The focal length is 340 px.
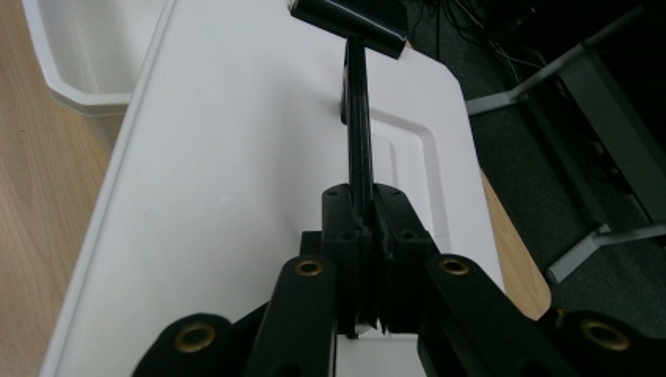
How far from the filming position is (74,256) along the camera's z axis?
0.27 m

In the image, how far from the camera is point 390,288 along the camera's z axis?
3.06 inches

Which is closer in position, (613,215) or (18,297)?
(18,297)

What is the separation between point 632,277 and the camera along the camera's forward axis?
5.325 ft

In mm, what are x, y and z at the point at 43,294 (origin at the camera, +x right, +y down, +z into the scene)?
(-216, 79, 253)

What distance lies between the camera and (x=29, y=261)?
256 mm

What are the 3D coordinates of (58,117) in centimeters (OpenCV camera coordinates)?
(-23.9, -6.2, 29.6)

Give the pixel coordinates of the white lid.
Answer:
[237, 195]

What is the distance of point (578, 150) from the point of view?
1763 millimetres

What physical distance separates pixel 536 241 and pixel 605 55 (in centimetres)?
77.3

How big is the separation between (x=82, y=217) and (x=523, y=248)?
501mm

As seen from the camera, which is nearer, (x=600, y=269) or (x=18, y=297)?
(x=18, y=297)

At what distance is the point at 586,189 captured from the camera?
5.518 ft

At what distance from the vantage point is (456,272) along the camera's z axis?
0.07 metres

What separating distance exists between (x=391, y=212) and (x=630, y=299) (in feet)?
6.80

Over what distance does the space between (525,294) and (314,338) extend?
1.545 feet

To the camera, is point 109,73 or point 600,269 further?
point 600,269

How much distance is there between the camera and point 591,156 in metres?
1.79
